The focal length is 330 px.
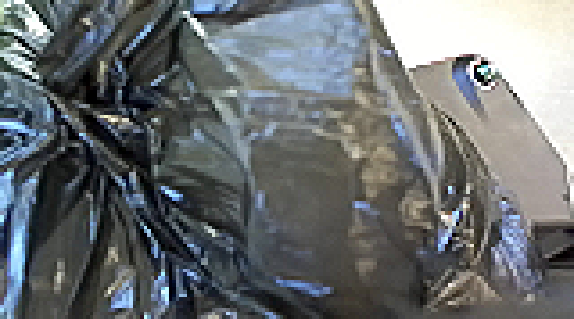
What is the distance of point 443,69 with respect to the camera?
1.790 ft

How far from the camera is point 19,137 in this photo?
0.134m

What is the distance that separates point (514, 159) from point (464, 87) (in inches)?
5.59

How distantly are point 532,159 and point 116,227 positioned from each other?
0.640m

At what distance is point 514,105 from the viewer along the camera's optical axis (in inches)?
22.44

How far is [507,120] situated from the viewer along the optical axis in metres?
0.554

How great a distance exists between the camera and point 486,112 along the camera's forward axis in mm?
539

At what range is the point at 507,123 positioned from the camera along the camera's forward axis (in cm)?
55.2

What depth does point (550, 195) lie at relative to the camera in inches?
21.30

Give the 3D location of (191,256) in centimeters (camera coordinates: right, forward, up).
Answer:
(-3.9, 13.2, -3.9)

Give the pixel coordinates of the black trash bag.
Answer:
[292, 177]

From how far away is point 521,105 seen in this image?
1.897 feet

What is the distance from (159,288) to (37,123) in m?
0.086

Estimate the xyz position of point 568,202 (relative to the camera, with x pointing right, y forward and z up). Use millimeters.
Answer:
(477, 557, -73)
